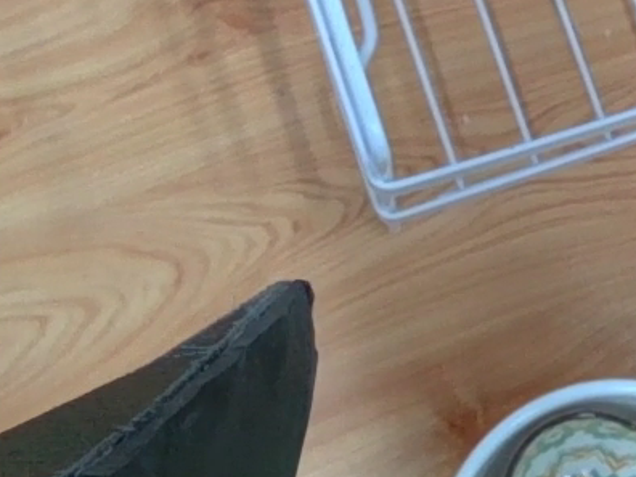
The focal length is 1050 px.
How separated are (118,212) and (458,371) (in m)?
0.136

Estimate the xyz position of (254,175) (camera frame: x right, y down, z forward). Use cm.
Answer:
(-2.1, -2.4, 40.0)

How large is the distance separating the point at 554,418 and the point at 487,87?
132 millimetres

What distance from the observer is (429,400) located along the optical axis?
1.262 ft

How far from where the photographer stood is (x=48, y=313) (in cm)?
40.1

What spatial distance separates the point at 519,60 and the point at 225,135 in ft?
0.374

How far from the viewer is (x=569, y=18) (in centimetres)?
39.2

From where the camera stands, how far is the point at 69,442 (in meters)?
0.097

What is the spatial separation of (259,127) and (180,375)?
0.295m

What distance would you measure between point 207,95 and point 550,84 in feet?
0.423

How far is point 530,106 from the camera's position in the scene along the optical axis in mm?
393

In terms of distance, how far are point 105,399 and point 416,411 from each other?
0.285 meters

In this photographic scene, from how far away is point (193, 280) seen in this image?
39.8cm

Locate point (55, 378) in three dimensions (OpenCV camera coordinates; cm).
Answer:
(-8.8, 4.8, 39.8)

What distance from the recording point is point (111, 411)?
0.104m

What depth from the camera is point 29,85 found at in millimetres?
412

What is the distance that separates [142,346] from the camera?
15.63 inches

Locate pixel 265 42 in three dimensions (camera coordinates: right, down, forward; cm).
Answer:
(-1.8, -7.4, 40.6)
